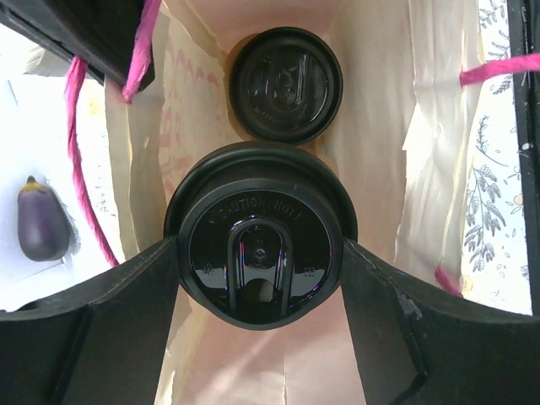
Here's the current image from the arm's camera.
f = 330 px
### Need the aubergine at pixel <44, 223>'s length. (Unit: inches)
5.2 in

